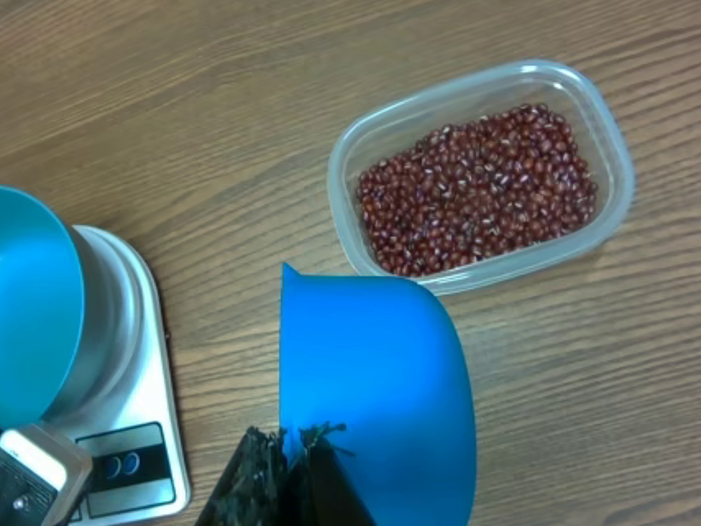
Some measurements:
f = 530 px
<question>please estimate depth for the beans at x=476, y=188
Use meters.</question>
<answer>0.327 m</answer>
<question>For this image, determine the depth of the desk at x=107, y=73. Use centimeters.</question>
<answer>44.8 cm</answer>
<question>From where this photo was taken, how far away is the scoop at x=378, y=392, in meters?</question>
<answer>0.104 m</answer>
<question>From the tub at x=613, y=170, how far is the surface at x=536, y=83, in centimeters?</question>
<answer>6.8 cm</answer>
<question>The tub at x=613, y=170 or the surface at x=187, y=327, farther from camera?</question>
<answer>the surface at x=187, y=327</answer>
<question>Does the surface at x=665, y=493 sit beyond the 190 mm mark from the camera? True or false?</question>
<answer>true</answer>
